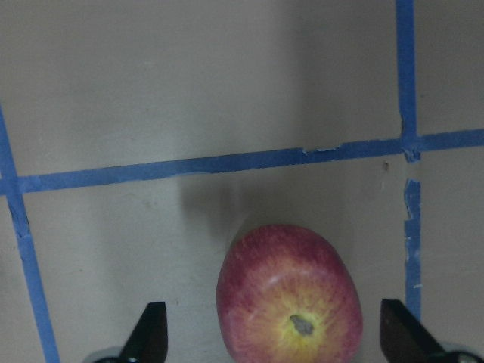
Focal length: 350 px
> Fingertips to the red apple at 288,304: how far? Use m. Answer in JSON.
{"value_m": 0.009}
